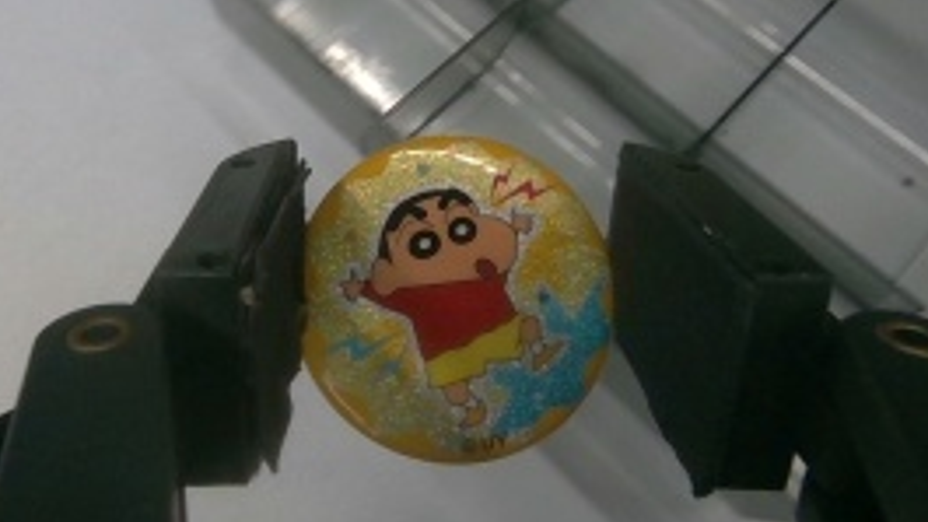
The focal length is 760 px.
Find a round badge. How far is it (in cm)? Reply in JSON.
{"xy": [456, 257], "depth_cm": 8.7}
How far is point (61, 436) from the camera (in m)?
0.055
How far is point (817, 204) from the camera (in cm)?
20.2
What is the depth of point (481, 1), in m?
0.230
